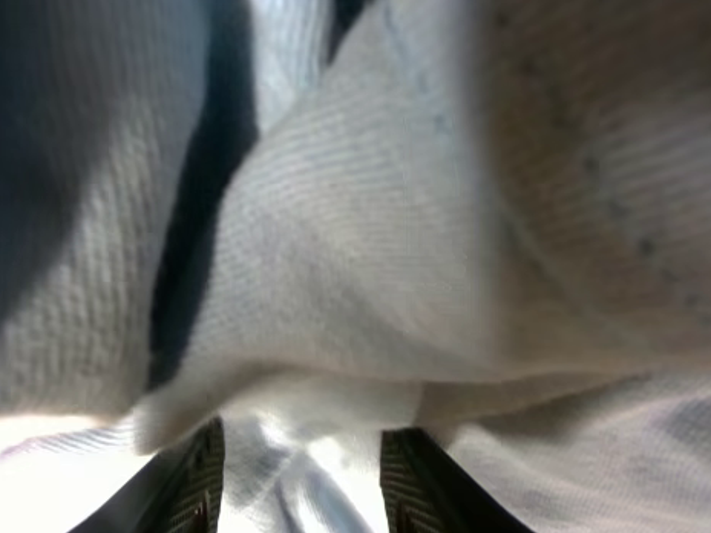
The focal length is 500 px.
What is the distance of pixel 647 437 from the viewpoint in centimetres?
8.0

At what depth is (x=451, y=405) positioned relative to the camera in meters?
0.083

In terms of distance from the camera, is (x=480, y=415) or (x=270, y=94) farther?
(x=480, y=415)

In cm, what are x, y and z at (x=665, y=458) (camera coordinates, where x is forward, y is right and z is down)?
(8.1, 4.7, 2.9)

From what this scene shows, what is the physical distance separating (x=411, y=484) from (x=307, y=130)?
5.3 cm

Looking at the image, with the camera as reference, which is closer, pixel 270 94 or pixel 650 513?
pixel 270 94

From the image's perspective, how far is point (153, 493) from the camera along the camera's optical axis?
0.061m

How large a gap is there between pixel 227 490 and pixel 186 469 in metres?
0.046

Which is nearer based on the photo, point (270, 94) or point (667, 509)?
point (270, 94)

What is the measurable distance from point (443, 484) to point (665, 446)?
38 millimetres

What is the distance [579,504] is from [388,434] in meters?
0.037

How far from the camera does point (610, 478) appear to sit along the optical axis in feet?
0.284

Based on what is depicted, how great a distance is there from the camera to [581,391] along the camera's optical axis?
0.256 feet

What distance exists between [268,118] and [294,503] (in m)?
0.091

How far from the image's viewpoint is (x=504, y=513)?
0.199 ft

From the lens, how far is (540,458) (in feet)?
0.290

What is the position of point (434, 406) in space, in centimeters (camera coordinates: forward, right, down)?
(8.4, 1.3, 2.3)

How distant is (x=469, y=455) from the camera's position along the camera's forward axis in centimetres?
9.4

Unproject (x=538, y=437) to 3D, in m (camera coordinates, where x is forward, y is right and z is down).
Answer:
(0.086, 0.030, 0.028)

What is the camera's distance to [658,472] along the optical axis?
3.27 inches
